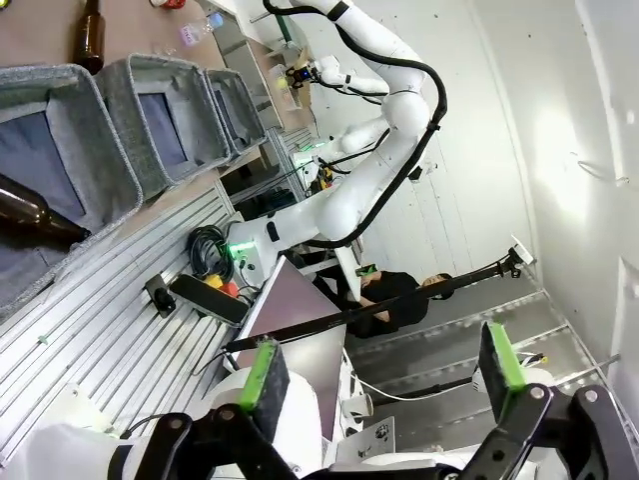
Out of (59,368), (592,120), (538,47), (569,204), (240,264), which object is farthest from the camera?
(569,204)

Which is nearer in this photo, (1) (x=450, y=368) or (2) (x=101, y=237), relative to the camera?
(2) (x=101, y=237)

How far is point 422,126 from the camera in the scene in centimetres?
75.7

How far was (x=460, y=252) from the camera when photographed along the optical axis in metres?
3.90

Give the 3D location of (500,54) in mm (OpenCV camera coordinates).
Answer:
(1697, -1796, 2763)

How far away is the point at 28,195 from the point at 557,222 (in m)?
3.61

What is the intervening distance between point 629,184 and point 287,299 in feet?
6.77

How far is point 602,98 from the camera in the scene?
1.52m

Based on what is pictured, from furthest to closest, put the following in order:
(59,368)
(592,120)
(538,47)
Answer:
1. (538,47)
2. (592,120)
3. (59,368)

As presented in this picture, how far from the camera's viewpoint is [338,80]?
1.84m

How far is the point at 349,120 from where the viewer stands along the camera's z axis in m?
3.48

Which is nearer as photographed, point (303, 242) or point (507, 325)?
point (303, 242)

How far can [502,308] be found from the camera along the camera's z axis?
342.3cm

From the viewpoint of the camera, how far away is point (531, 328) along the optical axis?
118.79 inches

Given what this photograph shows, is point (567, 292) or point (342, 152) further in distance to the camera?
point (567, 292)

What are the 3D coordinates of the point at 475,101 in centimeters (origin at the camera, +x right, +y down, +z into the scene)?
(155.6, -144.2, 318.6)

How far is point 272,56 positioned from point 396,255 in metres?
2.63

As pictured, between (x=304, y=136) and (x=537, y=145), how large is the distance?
2126 mm

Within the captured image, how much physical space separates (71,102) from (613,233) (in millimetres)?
2799

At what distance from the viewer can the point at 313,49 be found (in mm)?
3160

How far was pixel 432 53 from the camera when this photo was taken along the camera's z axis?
3041 millimetres

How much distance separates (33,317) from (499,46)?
3.68 meters

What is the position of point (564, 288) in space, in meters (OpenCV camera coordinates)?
(2.425, 0.422, 2.994)
